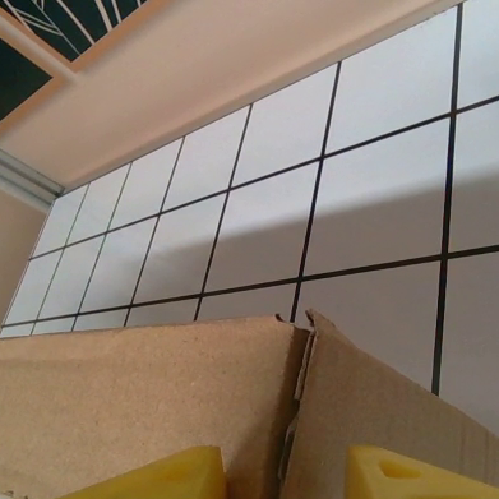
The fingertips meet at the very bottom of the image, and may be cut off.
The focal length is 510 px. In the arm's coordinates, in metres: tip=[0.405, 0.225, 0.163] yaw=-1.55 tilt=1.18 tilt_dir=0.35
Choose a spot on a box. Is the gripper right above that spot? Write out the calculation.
Box: at (96, 398)
Spot straight below the gripper: (285, 474)
Offset right in the image ≈ -0.061 m
Offset up in the image ≈ 0.030 m
Image right, in the arm's axes = (cos(yaw), sin(yaw)) = (cos(-1.55), sin(-1.55)) = (0.021, -1.000)
Image up, in the arm's axes = (-sin(yaw), cos(yaw)) = (1.000, 0.021)
Move = offset right × image right + offset up × image up = -0.061 × (0.021, -1.000) + 0.030 × (1.000, 0.021) = (0.029, 0.062) m
Goal = tip + move = (0.405, 0.225) + (0.029, 0.062) = (0.434, 0.287) m
Length of the move = √(0.029² + 0.062²) = 0.068 m
Lined up (within 0.02 m)? 0.068 ≥ 0.02, so no
